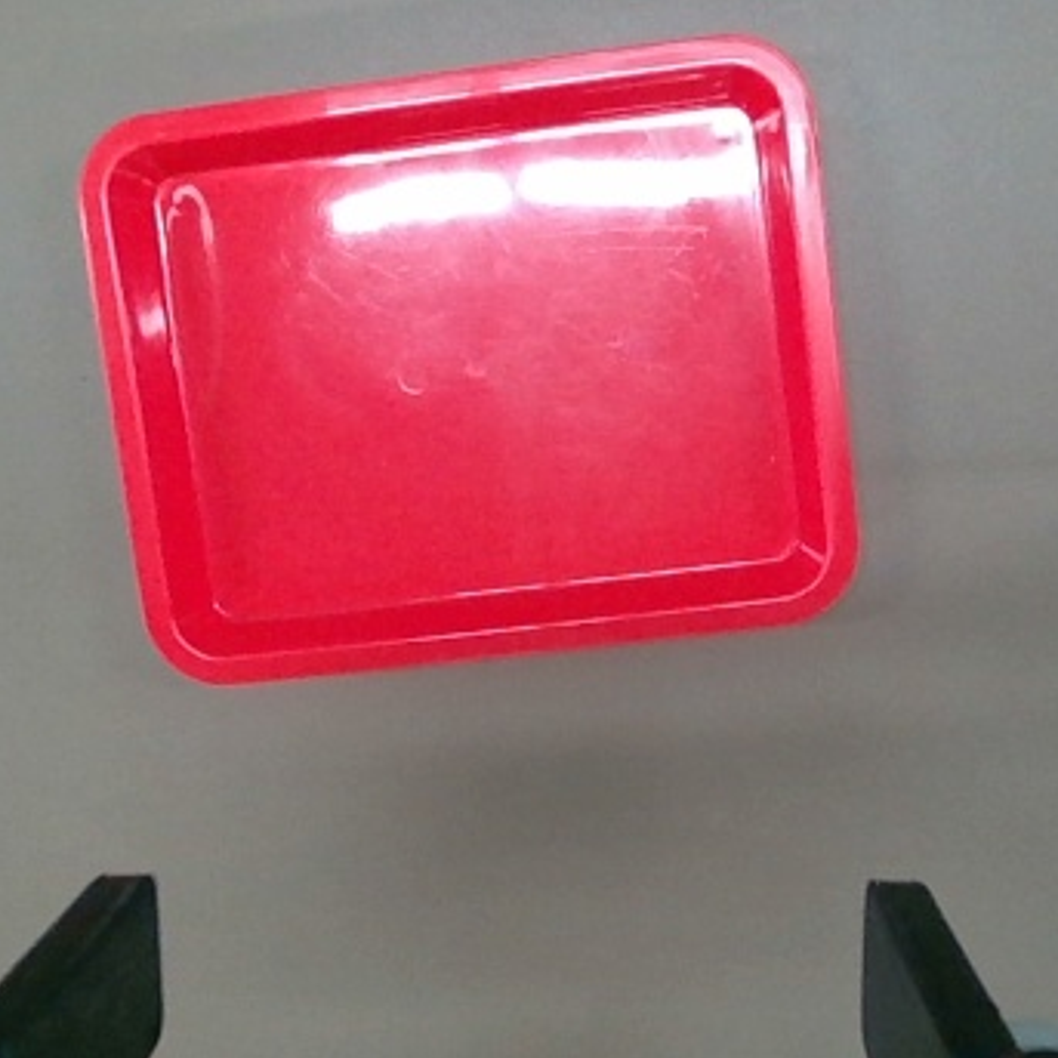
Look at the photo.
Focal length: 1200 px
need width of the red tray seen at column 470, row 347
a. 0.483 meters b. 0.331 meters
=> b. 0.331 meters
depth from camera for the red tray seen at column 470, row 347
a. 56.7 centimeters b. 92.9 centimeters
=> a. 56.7 centimeters
